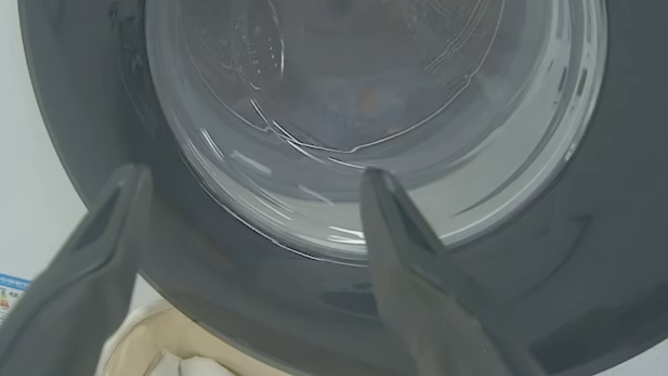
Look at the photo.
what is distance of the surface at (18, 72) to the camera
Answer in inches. 16.6 inches
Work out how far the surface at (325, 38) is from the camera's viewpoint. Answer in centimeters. 44.0 centimeters
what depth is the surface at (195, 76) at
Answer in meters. 0.446 meters
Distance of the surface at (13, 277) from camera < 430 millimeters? no
